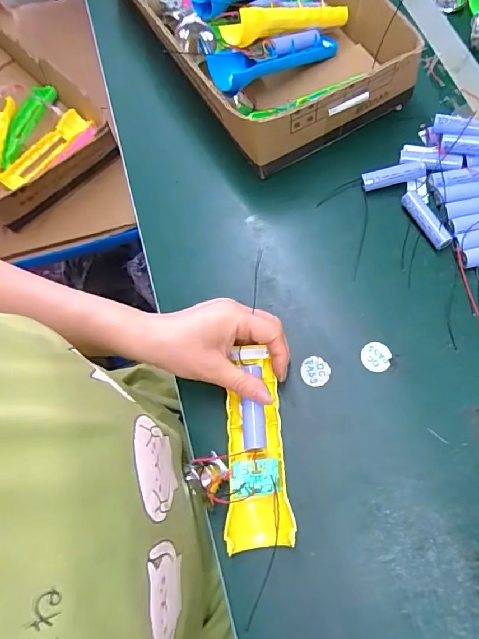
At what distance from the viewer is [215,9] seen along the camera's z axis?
0.494 m

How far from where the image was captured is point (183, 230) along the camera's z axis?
485mm

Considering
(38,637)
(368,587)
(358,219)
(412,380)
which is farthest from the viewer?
(358,219)

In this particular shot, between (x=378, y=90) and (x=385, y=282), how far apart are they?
202 millimetres

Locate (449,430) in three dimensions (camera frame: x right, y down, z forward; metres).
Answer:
(0.182, 0.095, 0.347)

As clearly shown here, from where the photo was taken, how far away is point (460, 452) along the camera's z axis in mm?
340

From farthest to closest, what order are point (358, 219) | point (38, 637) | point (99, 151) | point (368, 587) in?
point (99, 151) → point (358, 219) → point (368, 587) → point (38, 637)

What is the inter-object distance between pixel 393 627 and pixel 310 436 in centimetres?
14.8

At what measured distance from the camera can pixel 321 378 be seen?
0.382 m

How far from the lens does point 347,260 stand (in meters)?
0.419

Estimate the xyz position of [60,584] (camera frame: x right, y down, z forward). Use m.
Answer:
(-0.071, 0.109, 0.196)

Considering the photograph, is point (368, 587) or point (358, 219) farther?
point (358, 219)

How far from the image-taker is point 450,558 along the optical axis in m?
0.317

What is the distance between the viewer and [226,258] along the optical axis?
0.444 meters

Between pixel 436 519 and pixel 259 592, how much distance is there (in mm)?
147

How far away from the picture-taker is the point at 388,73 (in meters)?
0.404

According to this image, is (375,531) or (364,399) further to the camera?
(364,399)

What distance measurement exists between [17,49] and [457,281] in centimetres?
80.7

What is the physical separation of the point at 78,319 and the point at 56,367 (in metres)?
0.120

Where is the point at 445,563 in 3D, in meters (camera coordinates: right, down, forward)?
(0.162, 0.188, 0.317)

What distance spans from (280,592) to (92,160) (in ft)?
2.047

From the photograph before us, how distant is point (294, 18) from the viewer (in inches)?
18.04

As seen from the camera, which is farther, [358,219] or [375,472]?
[358,219]
